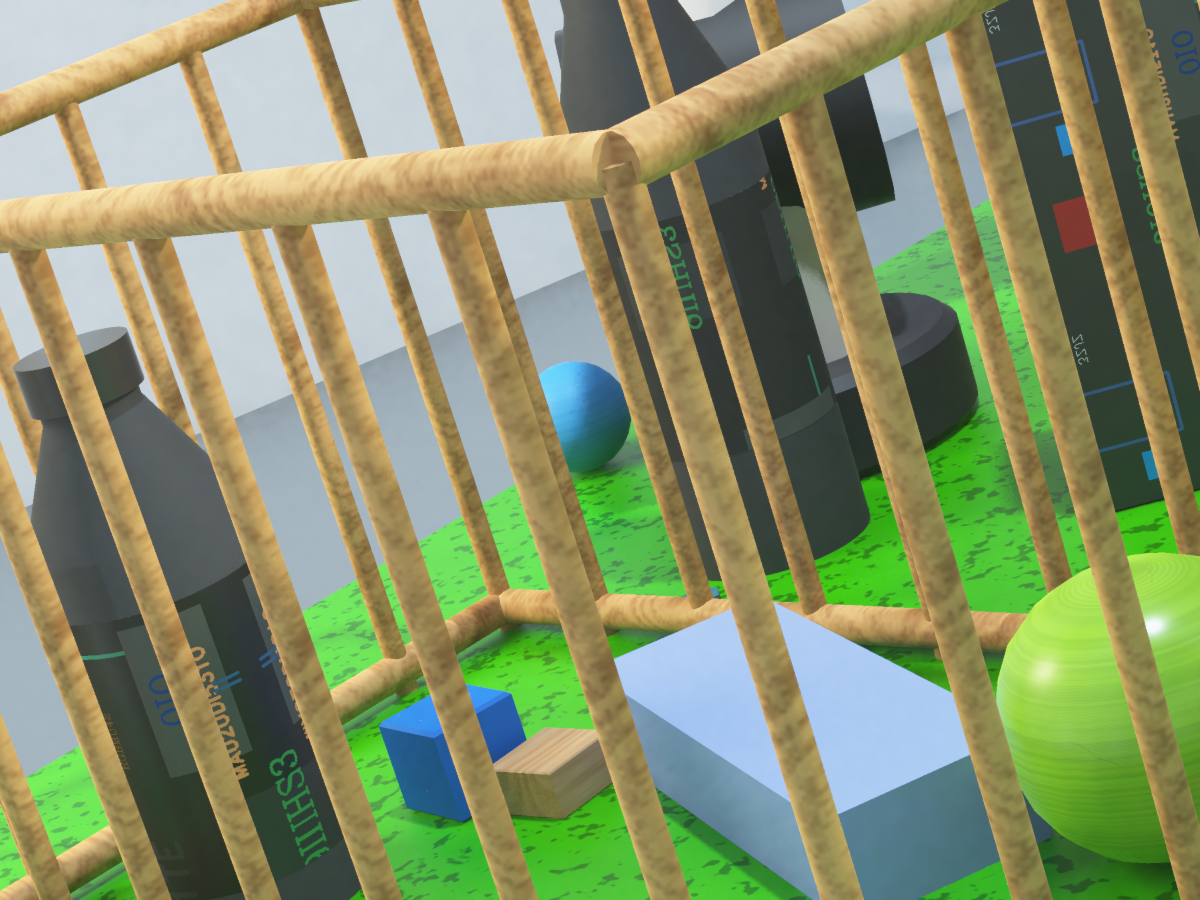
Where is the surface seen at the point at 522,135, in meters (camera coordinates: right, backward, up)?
(-0.108, -4.226, 0.437)

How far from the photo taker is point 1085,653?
25.18 inches

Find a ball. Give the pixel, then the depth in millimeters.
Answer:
[586, 413], 1070 millimeters

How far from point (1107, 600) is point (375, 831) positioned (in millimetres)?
159

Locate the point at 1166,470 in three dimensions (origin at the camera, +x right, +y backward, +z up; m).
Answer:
(0.137, -0.737, -0.005)

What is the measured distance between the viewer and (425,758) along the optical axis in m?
0.810

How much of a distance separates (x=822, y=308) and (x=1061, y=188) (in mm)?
151

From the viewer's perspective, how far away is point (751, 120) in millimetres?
506

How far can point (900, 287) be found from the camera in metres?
1.207

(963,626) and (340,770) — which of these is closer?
(963,626)

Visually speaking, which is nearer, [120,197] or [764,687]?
[764,687]

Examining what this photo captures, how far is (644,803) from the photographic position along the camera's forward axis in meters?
0.553

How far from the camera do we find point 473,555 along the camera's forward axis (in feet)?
3.402

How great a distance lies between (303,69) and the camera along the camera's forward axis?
4065mm

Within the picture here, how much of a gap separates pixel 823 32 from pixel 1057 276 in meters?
0.357

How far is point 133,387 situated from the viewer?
756mm

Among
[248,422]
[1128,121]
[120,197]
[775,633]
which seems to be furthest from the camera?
[248,422]

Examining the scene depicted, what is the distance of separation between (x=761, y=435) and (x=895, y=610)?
0.060m
